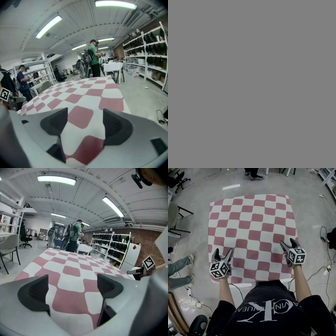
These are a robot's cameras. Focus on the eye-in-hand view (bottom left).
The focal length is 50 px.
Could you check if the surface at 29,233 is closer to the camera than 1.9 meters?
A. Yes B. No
B. No
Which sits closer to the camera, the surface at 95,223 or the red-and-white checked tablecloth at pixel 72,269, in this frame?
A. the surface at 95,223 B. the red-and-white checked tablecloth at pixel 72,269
B. the red-and-white checked tablecloth at pixel 72,269
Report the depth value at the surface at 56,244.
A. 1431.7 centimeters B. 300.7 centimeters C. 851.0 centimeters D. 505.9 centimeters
B. 300.7 centimeters
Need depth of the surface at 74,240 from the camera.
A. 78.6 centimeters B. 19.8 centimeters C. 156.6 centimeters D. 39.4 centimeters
C. 156.6 centimeters
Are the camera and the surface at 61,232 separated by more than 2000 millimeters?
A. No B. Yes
B. Yes
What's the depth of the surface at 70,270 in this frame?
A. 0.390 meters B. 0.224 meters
B. 0.224 meters
